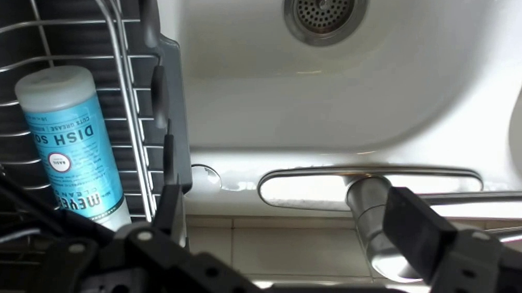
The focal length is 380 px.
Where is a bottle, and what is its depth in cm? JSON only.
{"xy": [77, 148], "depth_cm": 32.2}
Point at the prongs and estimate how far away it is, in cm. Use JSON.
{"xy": [159, 97], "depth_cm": 29.9}
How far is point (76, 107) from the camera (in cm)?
30.7
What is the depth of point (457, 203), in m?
0.43
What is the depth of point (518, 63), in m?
0.37
